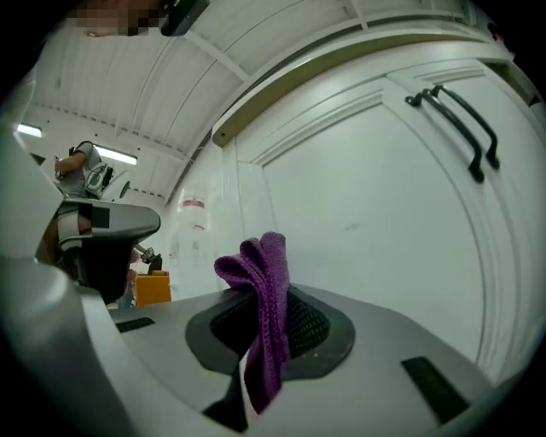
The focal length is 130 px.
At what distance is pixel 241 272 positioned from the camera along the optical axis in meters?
0.095

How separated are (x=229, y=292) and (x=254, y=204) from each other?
0.118 metres

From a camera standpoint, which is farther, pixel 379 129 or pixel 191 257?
pixel 191 257

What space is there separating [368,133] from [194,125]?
2.620 meters

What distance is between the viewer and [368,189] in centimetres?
10.1

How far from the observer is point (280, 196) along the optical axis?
0.157 metres

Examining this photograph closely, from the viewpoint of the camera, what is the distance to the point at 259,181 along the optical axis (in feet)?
0.589

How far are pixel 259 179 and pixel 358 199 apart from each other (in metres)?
0.129

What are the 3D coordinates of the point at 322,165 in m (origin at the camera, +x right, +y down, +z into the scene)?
(0.054, -0.060, 0.132)

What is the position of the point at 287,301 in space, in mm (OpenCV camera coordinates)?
(10, 62, 88)

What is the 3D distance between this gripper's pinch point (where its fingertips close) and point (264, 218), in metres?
0.078

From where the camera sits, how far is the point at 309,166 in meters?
0.141

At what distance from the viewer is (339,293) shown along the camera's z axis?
0.099 metres

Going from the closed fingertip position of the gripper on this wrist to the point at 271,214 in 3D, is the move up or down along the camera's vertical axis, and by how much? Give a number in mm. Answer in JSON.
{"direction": "up", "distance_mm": 59}

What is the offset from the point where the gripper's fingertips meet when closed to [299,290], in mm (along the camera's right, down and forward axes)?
(26, 0, -18)

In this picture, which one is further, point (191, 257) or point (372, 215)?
point (191, 257)

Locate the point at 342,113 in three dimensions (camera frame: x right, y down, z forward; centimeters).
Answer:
(8.5, -13.2, 12.3)

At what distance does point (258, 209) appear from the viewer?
170 millimetres

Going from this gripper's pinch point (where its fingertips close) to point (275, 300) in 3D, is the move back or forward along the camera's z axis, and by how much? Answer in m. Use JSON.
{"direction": "back", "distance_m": 0.021}

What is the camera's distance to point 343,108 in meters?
0.122

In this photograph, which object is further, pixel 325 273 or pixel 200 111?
pixel 200 111

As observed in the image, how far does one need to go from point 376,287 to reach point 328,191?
98 millimetres

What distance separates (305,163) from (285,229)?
0.269 ft

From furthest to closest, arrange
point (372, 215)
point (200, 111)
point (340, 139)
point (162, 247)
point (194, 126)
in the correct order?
point (162, 247) → point (194, 126) → point (200, 111) → point (340, 139) → point (372, 215)

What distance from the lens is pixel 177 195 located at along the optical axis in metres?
2.645

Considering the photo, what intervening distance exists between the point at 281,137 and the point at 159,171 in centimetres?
341.1

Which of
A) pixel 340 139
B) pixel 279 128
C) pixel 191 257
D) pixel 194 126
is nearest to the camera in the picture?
pixel 340 139
